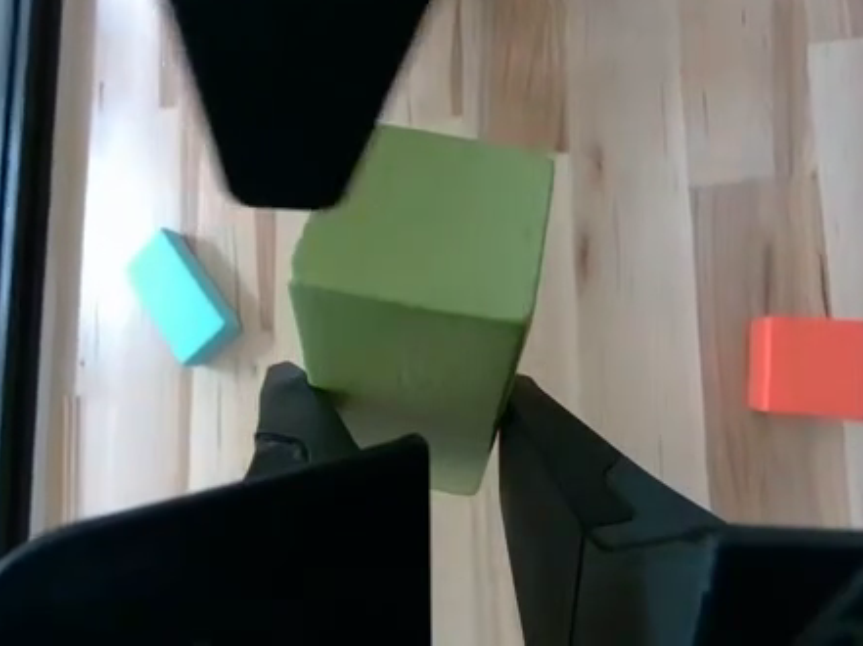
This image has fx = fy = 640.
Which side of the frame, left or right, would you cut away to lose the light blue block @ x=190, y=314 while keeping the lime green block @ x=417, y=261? Left.
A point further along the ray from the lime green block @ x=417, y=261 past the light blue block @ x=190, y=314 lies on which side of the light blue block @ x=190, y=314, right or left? Left.
